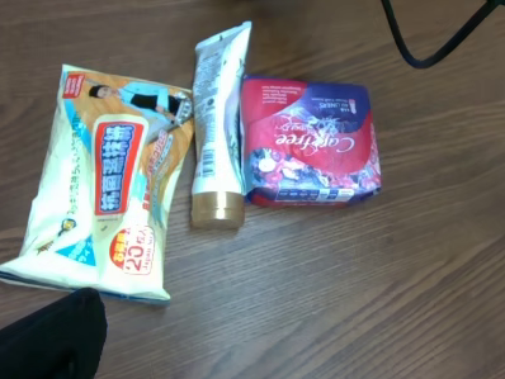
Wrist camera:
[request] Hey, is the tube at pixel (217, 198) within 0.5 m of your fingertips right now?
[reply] yes
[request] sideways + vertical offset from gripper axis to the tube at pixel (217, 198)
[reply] left by 0.083 m, down by 0.111 m
